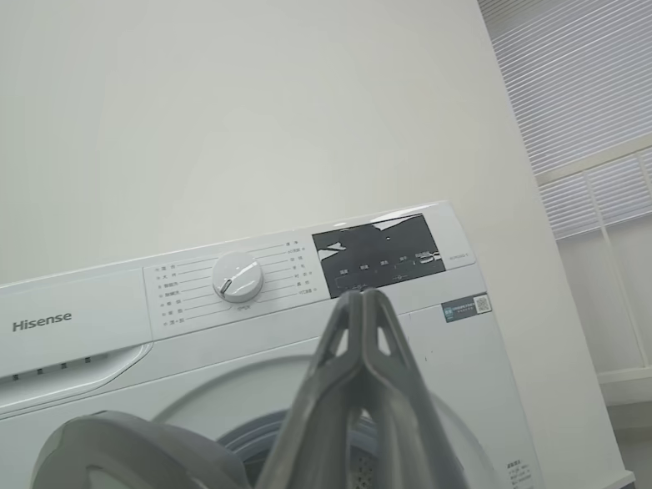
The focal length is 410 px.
To grasp the white dial, the gripper must open about 5.7 cm.
The white dial lies at roughly 45.8 cm from the camera.
